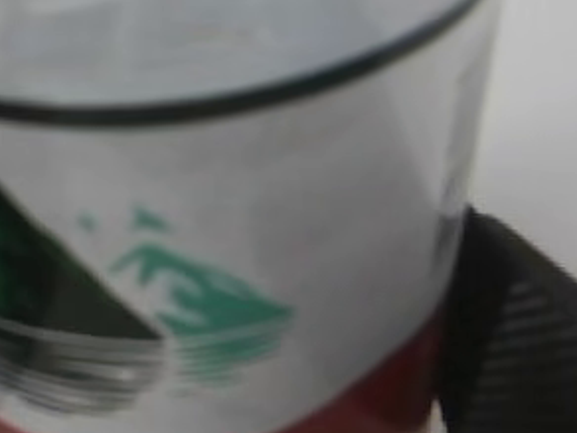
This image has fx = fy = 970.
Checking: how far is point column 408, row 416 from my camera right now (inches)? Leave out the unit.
4.3
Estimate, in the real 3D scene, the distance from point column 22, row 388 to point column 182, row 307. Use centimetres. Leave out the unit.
1.9
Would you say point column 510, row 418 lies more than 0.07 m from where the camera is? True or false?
True.
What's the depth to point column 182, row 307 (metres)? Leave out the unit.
0.075
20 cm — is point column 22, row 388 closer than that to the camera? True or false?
True.
